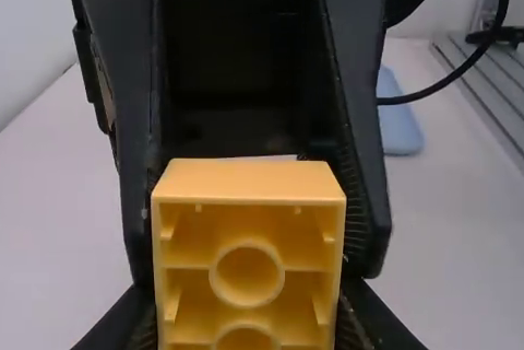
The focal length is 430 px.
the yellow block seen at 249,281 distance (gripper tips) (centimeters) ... 1.9
